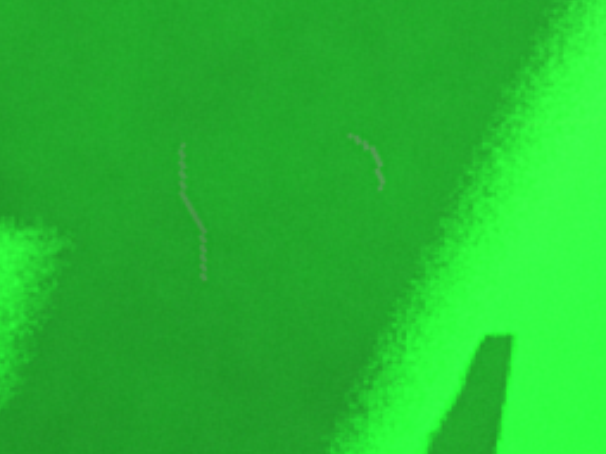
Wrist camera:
How far back from the lens is pixel [390, 310]?
=> 15 cm
Pixel [352, 5] is how far from the camera?
=> 12 cm
Checking: how far is pixel [84, 448] from pixel [281, 165]?
=> 6 cm
distance camera pixel [581, 386]
=> 16 cm
Let me know the depth of pixel [281, 165].
=> 13 cm
